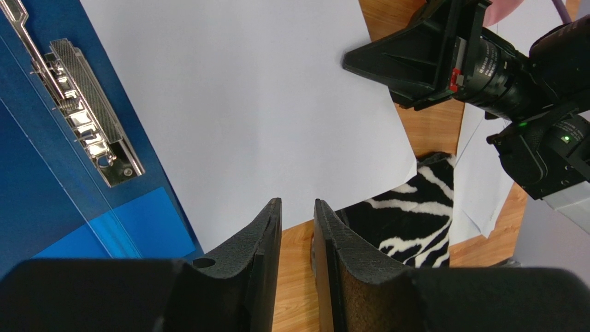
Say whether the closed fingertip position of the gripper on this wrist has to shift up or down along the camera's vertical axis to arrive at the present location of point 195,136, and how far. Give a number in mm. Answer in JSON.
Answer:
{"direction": "up", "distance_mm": 47}

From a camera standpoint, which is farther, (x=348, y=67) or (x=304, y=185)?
(x=304, y=185)

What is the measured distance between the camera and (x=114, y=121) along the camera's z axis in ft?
0.738

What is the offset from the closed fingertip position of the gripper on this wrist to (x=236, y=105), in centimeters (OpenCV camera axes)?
(-5.7, -7.7, 12.5)

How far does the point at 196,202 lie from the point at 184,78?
0.360ft

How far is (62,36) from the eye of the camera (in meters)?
0.199

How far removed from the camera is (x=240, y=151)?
28.6 centimetres

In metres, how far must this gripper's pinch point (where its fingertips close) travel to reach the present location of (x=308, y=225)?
0.213

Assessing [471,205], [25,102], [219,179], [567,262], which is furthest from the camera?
[567,262]

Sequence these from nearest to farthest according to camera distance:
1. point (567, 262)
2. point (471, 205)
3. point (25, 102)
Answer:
1. point (25, 102)
2. point (471, 205)
3. point (567, 262)

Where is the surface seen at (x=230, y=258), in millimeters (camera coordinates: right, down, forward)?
(-17, 23, 76)

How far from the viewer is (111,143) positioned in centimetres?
22.7

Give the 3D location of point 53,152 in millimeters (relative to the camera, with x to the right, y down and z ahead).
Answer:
(-176, -11, 212)

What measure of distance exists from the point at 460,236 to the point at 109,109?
596 millimetres

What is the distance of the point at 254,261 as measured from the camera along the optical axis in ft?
0.242

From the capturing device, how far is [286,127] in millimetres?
305

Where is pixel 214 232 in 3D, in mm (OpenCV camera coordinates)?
(-83, 62, 291)

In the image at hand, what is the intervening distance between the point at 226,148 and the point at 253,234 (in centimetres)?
19.4

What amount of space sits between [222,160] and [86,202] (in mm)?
111

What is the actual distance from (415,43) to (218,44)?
0.173 metres

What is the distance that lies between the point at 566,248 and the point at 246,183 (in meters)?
0.827

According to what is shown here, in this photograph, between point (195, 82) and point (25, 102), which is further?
point (195, 82)

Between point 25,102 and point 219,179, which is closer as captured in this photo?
point 25,102

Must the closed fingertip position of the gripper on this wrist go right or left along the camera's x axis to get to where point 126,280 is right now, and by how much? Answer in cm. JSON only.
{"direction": "left", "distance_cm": 1.7}

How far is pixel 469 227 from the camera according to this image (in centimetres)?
58.2

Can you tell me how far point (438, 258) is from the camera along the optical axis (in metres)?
0.465

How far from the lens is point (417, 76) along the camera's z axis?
0.874 ft
